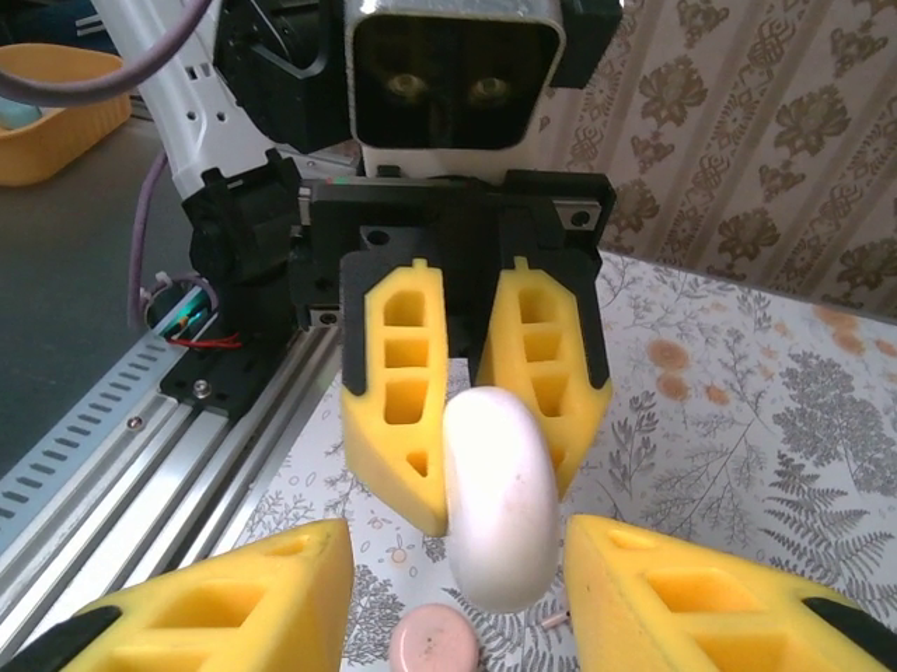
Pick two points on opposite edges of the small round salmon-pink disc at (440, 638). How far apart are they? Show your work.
Actual span ≈ 4.6 cm
Edge pixels: (391, 638), (475, 638)
Span in pixels = 475 − 391 = 84 px
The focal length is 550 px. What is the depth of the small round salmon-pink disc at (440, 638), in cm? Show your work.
Depth = focal length × actual span ÷ span in pixels = 550 × 4.6 ÷ 84 = 30.1 cm
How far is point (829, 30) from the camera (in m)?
0.500
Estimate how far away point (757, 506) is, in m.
0.402
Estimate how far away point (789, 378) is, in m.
0.503
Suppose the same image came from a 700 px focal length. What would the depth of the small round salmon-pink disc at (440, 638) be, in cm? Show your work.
Depth = focal length × actual span ÷ span in pixels = 700 × 4.6 ÷ 84 = 38.3 cm
